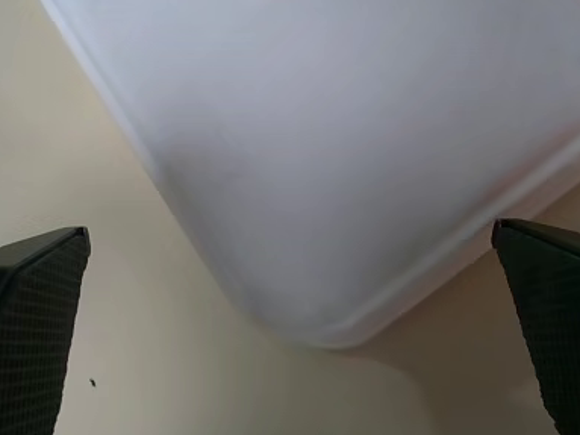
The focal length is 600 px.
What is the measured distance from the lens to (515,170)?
98mm

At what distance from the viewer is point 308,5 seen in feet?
0.390

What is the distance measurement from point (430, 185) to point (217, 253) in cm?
3.9

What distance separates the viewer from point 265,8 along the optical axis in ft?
0.401

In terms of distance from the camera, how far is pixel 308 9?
118 millimetres

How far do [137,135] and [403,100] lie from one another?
0.178 feet

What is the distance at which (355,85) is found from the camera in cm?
10.8

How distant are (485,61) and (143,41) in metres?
0.072

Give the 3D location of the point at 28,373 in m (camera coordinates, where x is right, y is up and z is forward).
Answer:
(-0.033, -0.019, 0.073)

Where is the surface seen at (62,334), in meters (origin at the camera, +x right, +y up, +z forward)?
(-0.034, -0.018, 0.088)

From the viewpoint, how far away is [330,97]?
0.358 ft

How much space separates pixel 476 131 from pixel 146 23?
3.00 inches

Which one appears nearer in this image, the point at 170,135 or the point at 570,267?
the point at 570,267

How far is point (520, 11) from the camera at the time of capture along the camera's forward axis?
0.106 m

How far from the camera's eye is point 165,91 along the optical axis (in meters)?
0.123

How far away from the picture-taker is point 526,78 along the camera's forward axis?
0.332 ft

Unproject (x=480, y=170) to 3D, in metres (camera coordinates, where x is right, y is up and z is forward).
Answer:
(0.031, 0.008, 0.098)
